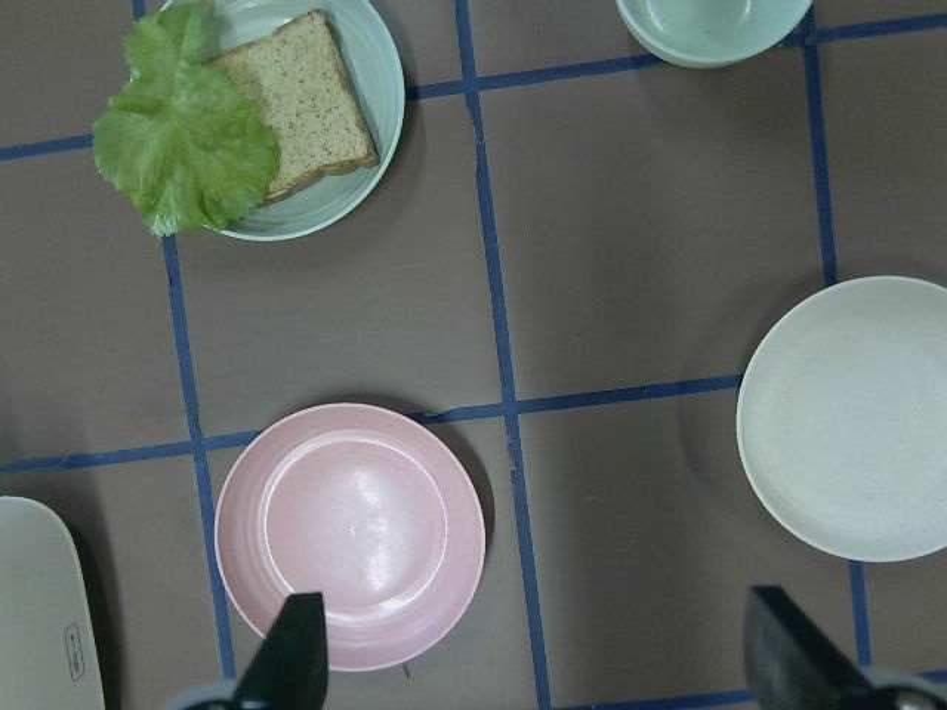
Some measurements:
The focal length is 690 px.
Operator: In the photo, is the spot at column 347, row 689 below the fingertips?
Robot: yes
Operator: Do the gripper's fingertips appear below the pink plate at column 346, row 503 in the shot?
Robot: yes
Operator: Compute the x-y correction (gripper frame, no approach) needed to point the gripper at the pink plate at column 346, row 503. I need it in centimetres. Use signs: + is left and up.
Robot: 11.5, -9.4
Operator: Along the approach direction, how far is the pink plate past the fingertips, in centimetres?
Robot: 35.4
